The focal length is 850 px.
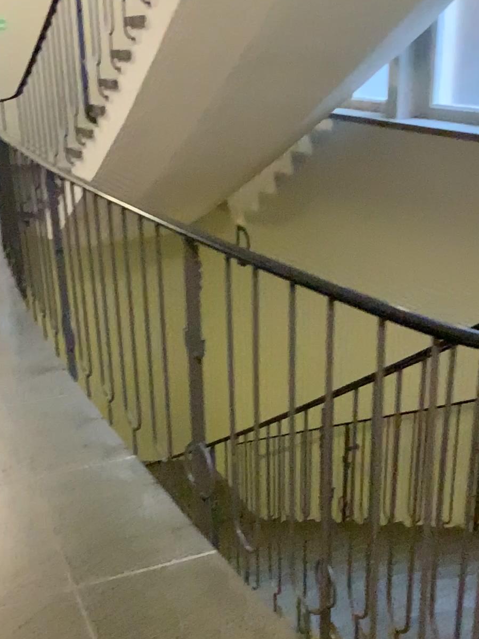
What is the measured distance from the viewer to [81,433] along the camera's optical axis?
318 centimetres

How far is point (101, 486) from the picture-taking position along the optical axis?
2.79 m

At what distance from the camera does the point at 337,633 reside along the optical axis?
2.96 m

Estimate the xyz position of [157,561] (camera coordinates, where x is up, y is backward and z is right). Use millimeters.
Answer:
(-689, -2368, -233)

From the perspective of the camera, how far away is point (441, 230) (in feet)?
16.6

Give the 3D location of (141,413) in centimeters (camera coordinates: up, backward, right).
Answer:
(-31, -280, -33)

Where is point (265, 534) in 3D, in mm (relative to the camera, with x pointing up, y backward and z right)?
(-905, -3535, 111)

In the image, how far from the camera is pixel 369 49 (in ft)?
15.4

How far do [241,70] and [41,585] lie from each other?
10.2ft

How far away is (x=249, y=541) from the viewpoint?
359 centimetres

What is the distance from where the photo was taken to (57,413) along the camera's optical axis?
3.37 meters

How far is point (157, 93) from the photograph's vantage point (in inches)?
188

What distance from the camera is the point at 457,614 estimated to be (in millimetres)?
1824
